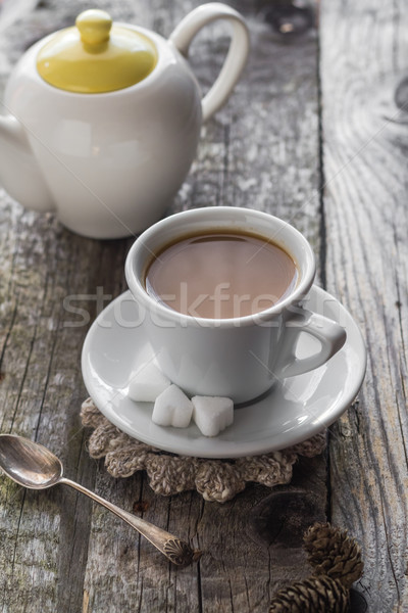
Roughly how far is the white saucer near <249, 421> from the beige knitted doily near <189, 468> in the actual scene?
around 4.1 cm
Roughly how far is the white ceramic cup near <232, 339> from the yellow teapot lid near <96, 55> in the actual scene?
around 22.7 cm
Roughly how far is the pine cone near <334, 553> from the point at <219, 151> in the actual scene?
around 37.1 cm
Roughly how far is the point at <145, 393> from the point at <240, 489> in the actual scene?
around 7.3 cm
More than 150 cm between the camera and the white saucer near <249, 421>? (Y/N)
N
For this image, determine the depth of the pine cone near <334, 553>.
around 54.6 cm
